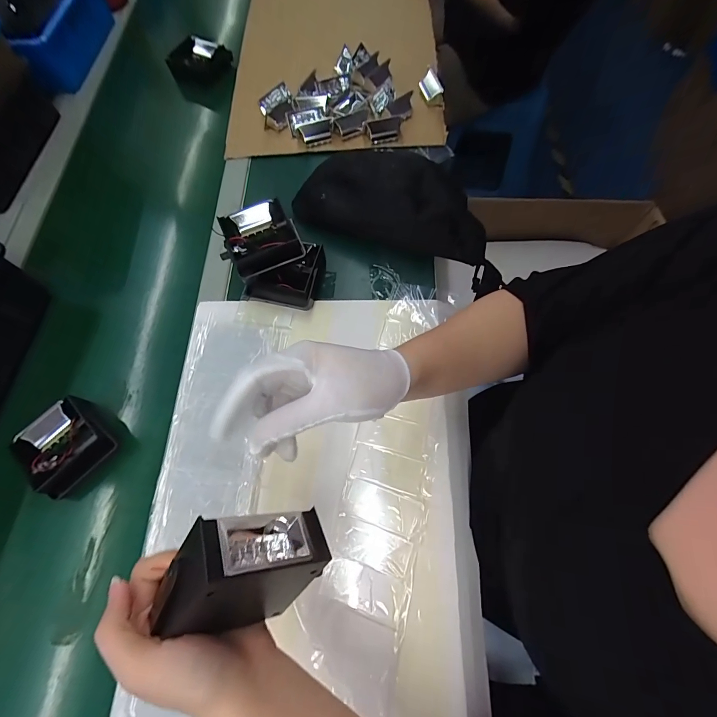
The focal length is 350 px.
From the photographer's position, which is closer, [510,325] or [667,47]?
[510,325]

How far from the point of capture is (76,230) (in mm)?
531

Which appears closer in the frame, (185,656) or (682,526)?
(682,526)

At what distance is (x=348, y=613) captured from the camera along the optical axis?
14.14 inches

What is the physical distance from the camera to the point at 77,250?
540 millimetres

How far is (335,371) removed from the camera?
256 mm

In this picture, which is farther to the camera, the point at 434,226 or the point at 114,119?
the point at 114,119

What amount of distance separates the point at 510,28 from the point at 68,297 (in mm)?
1011

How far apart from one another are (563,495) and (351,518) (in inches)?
8.43

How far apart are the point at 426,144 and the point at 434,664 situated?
687 mm

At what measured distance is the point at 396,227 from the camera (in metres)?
0.468

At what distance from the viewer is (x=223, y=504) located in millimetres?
387

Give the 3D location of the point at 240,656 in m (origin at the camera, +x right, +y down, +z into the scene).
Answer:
(-0.075, 0.190, 0.225)

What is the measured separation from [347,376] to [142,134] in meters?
0.678

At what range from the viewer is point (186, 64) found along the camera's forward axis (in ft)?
2.107

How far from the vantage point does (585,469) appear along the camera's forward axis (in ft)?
0.948

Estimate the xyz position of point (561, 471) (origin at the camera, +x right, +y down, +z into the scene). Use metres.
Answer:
(0.170, 0.095, 0.297)

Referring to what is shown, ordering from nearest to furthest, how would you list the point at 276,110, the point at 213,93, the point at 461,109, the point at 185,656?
1. the point at 185,656
2. the point at 276,110
3. the point at 213,93
4. the point at 461,109

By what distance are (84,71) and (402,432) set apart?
839 mm

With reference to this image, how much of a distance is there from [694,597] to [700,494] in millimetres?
49

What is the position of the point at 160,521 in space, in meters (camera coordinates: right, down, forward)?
(-0.215, 0.176, 0.384)

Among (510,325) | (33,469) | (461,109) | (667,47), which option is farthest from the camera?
(667,47)

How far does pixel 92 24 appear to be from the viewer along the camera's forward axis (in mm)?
639
